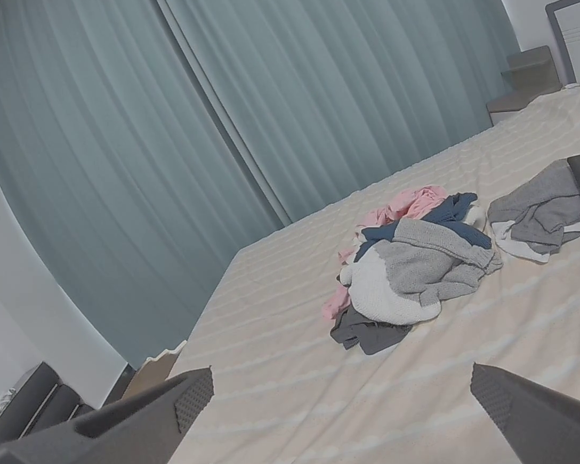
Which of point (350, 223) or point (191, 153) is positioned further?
point (191, 153)

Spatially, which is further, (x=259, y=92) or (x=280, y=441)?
(x=259, y=92)

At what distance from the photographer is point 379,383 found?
34.3 cm

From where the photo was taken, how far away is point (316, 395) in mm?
389

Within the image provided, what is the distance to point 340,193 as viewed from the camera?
1432mm

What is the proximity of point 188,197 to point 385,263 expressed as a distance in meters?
1.285

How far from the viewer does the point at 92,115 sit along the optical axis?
1.321m

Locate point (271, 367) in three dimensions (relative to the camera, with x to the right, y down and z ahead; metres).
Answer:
(-0.041, 0.261, 0.509)

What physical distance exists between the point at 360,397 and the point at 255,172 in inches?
47.29

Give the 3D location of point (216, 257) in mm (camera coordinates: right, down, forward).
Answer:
(-430, 149, 1603)

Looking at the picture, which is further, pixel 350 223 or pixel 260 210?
pixel 260 210

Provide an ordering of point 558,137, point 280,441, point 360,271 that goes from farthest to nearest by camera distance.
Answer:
1. point 558,137
2. point 360,271
3. point 280,441

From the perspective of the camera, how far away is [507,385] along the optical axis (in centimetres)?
6.0

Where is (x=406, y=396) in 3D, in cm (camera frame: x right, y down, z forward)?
(14.4, 21.3, 30.3)

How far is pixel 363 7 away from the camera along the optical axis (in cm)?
110.2

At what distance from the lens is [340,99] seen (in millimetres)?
1269

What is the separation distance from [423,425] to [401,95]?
141.5 centimetres

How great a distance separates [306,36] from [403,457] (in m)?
1.515

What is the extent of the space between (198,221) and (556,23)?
2.154 m

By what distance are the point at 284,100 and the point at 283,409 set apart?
1.274 metres

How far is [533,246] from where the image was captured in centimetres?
34.8

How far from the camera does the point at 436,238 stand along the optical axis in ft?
1.381

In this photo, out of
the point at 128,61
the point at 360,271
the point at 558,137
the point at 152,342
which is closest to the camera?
the point at 360,271
